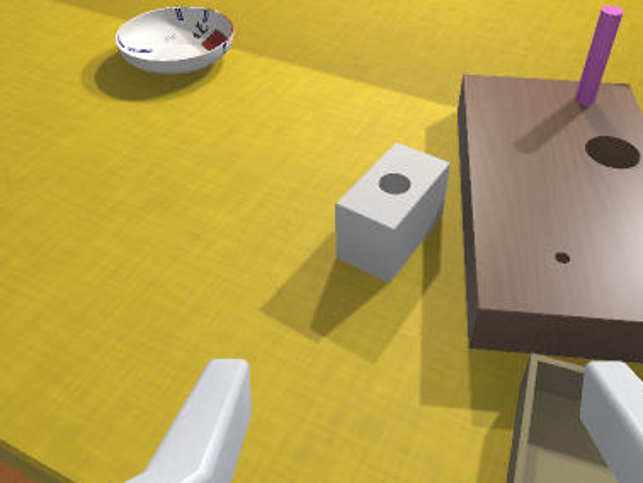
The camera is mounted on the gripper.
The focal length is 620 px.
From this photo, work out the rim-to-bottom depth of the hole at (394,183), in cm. 0.9 centimeters
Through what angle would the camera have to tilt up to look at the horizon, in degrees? 46°
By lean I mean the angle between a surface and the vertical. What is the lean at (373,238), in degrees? 0°
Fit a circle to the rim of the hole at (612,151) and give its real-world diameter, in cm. 3.0 centimeters
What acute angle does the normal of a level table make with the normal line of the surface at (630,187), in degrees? 0°
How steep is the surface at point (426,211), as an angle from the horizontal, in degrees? 90°
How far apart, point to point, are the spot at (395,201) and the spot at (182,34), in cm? 28.5 centimeters
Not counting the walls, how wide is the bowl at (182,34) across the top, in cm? 8.4 centimeters
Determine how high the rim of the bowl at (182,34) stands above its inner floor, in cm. 2.1 centimeters
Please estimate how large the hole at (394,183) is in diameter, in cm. 1.7 centimeters
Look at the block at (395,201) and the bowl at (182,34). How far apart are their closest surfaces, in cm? 17.8 centimeters
